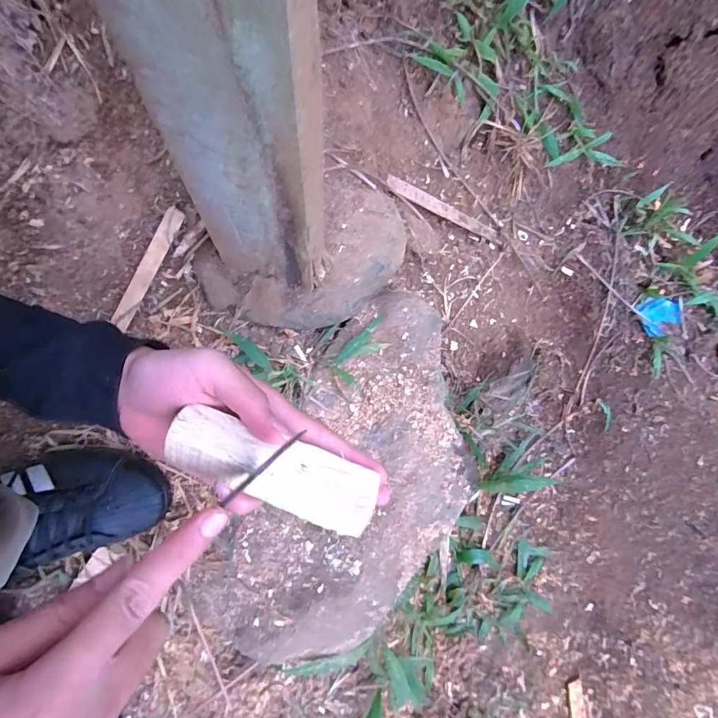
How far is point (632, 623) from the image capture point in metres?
0.770

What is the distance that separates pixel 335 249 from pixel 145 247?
0.721 feet

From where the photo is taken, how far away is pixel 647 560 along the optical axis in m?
0.768

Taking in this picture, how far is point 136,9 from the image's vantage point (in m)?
0.193

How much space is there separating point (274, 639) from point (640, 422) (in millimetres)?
682

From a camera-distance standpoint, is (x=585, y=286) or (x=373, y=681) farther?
(x=585, y=286)

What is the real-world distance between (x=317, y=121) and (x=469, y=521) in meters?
0.607

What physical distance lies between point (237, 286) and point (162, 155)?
0.536 ft

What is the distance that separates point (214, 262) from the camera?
17.71 inches

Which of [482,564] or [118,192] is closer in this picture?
[118,192]

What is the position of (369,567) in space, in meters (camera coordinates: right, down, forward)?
(0.011, 0.223, 0.461)

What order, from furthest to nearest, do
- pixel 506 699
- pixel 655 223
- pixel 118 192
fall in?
pixel 655 223, pixel 506 699, pixel 118 192

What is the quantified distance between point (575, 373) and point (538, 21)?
20.46 inches

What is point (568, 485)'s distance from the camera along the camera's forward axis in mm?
715

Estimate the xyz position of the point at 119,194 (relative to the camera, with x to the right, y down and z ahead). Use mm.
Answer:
(-263, -180, 466)

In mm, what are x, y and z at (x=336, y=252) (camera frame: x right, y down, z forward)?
(-24, -110, 448)

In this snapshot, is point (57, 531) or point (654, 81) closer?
point (57, 531)

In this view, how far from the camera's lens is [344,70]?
1.662ft

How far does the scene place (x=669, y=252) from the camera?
31.34 inches

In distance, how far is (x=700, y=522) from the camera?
81.2cm

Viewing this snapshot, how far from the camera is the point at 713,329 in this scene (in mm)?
810

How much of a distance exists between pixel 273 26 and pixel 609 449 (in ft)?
2.537

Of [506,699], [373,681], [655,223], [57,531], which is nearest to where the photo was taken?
[57,531]
